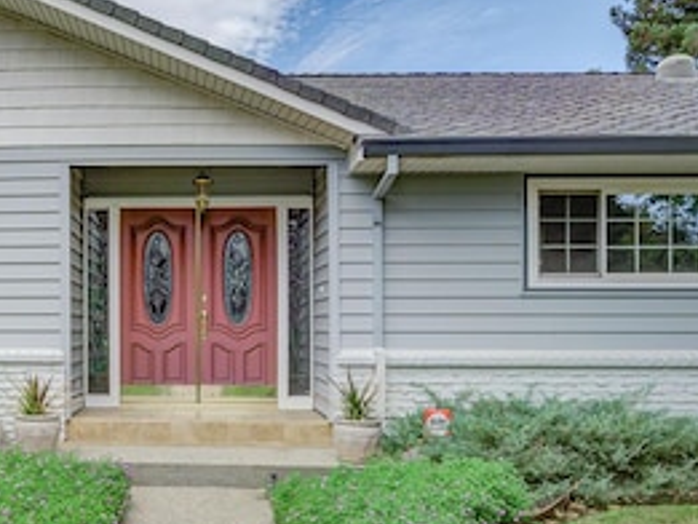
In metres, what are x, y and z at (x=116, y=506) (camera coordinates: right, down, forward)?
(-1.43, 1.52, 4.50)

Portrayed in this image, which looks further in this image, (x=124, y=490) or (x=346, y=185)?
(x=346, y=185)

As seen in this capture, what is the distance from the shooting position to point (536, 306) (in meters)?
7.43

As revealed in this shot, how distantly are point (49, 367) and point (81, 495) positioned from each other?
254cm

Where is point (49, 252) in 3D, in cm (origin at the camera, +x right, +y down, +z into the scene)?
(-266, -10, 651)

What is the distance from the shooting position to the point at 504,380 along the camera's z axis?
23.9 ft

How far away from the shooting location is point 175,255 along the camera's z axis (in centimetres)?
813

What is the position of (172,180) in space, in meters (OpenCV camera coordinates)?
(-1.87, -0.86, 8.02)

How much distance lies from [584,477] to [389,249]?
2.44 m

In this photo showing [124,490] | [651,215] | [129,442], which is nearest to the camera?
[124,490]

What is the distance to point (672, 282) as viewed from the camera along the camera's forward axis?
25.5 ft

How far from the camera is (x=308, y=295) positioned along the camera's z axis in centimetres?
795

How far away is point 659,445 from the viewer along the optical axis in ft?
20.3

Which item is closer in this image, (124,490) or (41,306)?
(124,490)

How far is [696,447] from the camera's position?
6.30 m

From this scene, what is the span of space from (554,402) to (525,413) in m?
0.30

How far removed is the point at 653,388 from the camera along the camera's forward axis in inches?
298

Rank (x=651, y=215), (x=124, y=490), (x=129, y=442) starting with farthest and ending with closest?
(x=651, y=215)
(x=129, y=442)
(x=124, y=490)

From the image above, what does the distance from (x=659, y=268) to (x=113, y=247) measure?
5084 mm

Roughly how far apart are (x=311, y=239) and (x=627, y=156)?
9.03 feet

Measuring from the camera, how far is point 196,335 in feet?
26.7

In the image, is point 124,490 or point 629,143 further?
point 629,143

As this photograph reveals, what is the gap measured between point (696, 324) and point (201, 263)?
4.50 m
